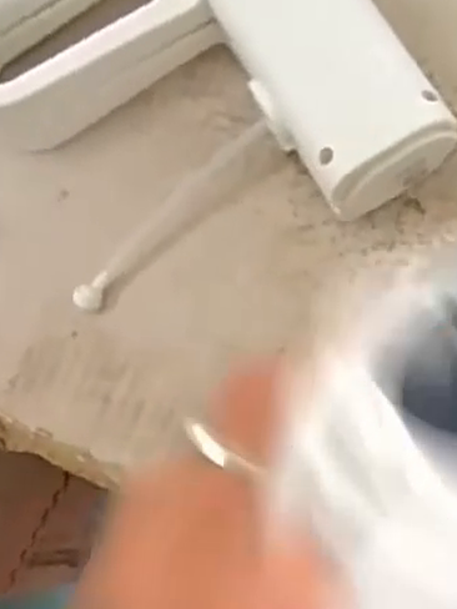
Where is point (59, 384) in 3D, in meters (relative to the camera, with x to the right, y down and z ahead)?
(-0.081, 0.039, 0.418)

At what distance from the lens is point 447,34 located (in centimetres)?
42.2

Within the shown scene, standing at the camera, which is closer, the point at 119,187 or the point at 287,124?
the point at 287,124

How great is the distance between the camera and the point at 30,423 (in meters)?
0.413

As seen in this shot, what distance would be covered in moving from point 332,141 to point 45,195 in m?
0.158

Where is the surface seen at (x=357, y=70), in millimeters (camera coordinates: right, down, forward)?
(54, -97, 367)

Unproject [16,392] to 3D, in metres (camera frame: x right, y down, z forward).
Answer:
(-0.102, 0.043, 0.419)

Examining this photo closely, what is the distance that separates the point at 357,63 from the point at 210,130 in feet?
0.300

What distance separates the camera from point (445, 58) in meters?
0.420

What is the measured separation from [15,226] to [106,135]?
0.064 meters

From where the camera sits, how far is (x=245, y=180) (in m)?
0.425

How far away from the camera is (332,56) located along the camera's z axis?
1.211 ft

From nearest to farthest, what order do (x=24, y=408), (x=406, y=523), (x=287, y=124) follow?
(x=406, y=523), (x=287, y=124), (x=24, y=408)

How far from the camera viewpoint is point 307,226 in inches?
16.39

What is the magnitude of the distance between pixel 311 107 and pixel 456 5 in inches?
4.49

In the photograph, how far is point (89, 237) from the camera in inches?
17.27

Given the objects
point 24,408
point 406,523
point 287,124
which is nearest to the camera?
point 406,523

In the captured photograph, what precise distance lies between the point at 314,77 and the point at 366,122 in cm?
3.0

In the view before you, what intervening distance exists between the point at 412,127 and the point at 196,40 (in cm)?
11.5

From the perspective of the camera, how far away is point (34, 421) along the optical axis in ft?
1.358

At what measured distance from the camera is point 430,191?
41.0cm

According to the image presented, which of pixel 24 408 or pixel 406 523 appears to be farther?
pixel 24 408
